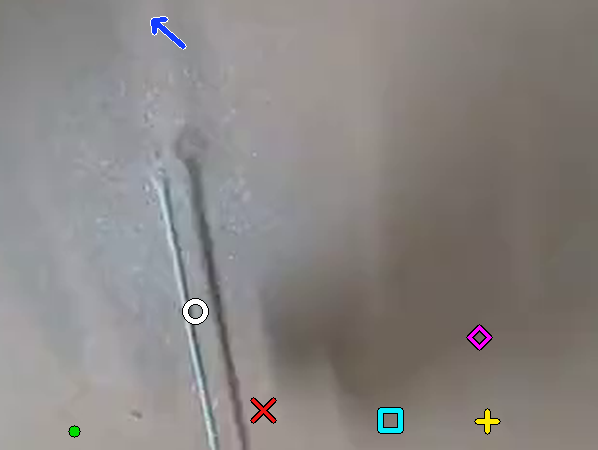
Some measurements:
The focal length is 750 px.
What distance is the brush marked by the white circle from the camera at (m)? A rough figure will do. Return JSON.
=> {"result_m": 0.17}
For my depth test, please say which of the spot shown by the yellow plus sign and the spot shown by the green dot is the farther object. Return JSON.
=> {"result": "spot shown by the green dot"}
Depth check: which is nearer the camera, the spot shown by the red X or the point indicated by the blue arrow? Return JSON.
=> {"result": "point indicated by the blue arrow"}
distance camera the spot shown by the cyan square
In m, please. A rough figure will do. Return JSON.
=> {"result_m": 0.17}
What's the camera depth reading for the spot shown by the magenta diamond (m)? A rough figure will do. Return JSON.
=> {"result_m": 0.15}
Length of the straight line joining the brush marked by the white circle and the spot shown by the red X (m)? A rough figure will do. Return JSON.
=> {"result_m": 0.03}
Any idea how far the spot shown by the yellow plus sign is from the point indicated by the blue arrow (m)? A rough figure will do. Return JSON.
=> {"result_m": 0.11}
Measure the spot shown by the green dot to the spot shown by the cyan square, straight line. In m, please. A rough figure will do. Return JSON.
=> {"result_m": 0.09}
